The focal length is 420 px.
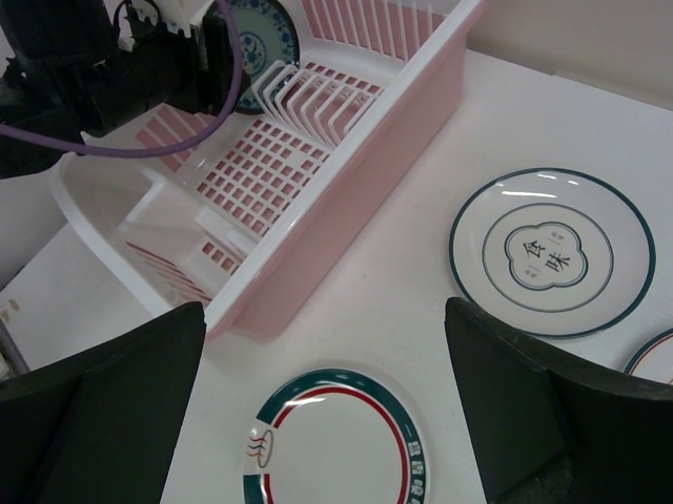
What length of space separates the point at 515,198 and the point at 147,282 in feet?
1.21

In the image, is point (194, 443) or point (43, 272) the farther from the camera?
point (43, 272)

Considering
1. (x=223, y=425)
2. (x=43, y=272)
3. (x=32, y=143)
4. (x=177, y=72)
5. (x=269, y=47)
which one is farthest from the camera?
(x=43, y=272)

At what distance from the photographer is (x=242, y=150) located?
1.865 ft

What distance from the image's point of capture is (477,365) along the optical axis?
0.374 ft

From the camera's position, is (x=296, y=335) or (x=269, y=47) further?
(x=269, y=47)

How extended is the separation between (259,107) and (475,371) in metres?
0.53

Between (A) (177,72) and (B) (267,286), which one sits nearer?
(B) (267,286)

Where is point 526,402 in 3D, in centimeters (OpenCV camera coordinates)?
(3.9, 3.0, 8.5)

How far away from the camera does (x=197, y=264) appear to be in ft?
1.68

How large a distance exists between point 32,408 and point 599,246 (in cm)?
44.5

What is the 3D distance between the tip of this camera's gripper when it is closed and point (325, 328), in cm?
30.2

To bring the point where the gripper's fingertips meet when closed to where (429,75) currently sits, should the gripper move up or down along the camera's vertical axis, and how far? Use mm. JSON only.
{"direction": "up", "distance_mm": 181}

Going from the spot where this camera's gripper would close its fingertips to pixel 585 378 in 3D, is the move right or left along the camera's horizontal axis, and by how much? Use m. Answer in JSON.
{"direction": "right", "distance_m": 0.050}

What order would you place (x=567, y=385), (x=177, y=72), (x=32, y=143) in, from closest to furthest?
1. (x=567, y=385)
2. (x=32, y=143)
3. (x=177, y=72)

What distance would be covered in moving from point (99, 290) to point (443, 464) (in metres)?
0.49

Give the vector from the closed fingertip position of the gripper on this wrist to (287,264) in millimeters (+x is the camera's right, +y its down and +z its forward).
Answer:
(-40, -11, 222)

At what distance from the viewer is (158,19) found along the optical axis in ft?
1.22

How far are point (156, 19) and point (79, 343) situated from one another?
1.347ft

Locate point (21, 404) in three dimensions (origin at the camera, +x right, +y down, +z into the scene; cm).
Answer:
(-5.0, 2.4, 6.5)

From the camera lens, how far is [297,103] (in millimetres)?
561

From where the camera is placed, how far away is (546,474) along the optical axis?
3.04 inches

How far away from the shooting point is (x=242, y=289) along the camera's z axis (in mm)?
321

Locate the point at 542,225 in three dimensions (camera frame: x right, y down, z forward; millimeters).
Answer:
(206, -30, 419)

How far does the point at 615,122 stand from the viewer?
44.5 cm

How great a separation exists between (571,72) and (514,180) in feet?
0.57

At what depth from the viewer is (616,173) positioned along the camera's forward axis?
0.42 m
